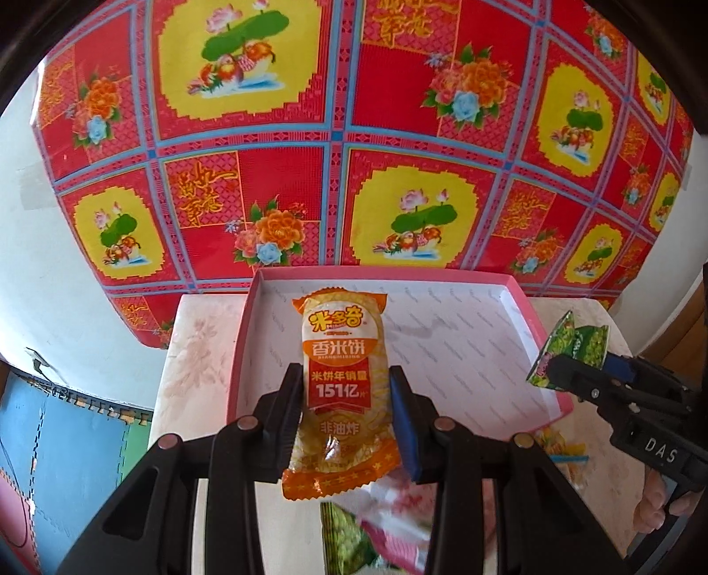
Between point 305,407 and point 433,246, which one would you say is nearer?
point 305,407

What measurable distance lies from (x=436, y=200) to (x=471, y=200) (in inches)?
1.37

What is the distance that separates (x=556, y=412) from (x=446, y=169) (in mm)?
243

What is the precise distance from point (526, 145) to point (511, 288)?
6.41 inches

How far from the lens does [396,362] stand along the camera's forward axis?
22.5 centimetres

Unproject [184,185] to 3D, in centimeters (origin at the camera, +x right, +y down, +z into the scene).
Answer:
(-12.9, -9.5, 17.9)

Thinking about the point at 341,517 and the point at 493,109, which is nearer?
the point at 341,517

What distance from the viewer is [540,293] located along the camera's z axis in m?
0.311

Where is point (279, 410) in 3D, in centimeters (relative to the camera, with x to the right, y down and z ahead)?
(-2.1, 3.7, 8.5)

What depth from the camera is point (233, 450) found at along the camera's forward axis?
63mm

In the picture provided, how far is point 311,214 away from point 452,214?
124mm

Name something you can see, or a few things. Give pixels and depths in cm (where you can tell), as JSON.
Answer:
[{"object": "green bag", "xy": [575, 349]}, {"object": "pink box", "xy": [522, 304], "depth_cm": 25.2}]

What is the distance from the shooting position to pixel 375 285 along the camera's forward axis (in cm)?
27.1

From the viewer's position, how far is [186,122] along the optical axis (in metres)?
0.141

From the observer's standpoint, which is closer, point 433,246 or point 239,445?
point 239,445

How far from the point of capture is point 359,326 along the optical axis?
123 mm

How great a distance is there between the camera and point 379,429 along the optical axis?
9.9 centimetres

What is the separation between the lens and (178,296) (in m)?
0.268
